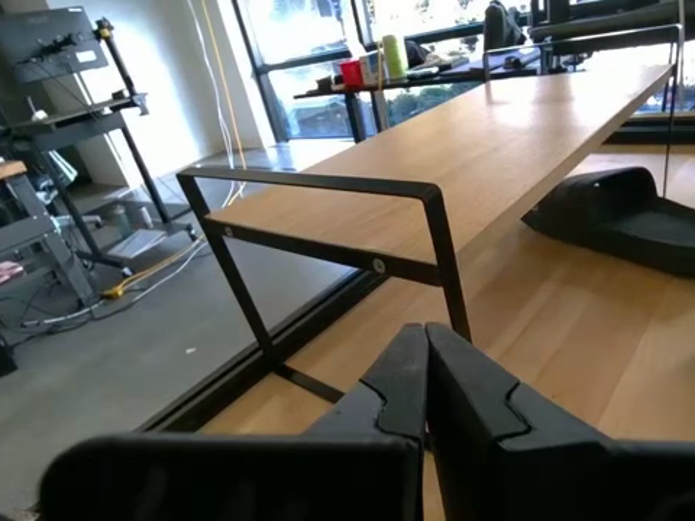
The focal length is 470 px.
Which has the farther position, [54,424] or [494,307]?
[54,424]

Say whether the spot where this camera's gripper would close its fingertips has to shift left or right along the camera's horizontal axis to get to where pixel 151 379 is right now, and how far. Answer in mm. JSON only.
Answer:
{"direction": "left", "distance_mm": 822}

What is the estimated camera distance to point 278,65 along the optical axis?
4100 mm

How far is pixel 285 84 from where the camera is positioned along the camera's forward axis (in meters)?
4.20

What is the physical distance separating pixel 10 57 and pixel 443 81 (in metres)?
2.27

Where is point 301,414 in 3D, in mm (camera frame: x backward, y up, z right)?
(-348, -114, -33)

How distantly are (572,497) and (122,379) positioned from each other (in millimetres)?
2278

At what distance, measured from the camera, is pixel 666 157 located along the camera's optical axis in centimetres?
56.1

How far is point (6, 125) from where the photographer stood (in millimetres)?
2678

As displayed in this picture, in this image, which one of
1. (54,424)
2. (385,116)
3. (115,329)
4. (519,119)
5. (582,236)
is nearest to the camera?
(519,119)

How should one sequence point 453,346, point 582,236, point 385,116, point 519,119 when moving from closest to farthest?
point 453,346, point 519,119, point 582,236, point 385,116

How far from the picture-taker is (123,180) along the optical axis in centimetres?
452.0

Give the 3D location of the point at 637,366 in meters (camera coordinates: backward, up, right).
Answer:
(-0.302, -0.072, 0.197)

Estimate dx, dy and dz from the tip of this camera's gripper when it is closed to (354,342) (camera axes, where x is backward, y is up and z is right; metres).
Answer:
(-0.304, -0.052, -0.012)

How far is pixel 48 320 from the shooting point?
2728 millimetres

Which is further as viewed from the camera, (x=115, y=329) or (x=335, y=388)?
(x=115, y=329)

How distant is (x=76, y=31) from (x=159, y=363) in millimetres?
1972

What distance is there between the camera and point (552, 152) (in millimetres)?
274

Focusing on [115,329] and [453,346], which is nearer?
[453,346]

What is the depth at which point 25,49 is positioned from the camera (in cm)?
261.1

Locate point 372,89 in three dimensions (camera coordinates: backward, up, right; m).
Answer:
(-2.408, 0.881, 0.135)

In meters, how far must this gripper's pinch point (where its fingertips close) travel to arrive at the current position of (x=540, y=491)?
0.06

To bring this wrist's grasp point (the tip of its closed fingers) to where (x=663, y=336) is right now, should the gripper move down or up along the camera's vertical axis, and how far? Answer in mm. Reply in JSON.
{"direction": "down", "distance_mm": 35}

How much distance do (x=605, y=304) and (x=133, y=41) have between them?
4387mm

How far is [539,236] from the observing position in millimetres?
499

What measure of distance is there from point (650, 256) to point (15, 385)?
2.62 m

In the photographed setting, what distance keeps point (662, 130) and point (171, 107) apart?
4.21m
